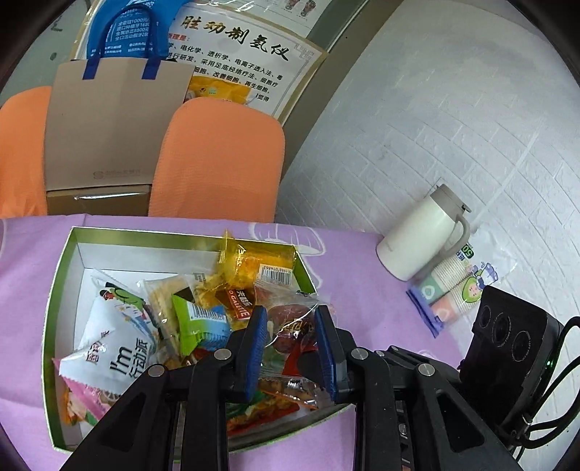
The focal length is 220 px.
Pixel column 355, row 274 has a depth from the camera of 44 centimetres.
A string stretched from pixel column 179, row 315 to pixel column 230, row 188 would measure 50 centimetres.
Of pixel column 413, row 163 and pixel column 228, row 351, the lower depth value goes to pixel column 228, row 351.
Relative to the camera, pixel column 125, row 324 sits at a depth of 11 centimetres.
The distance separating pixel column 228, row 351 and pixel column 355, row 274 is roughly 39 centimetres.
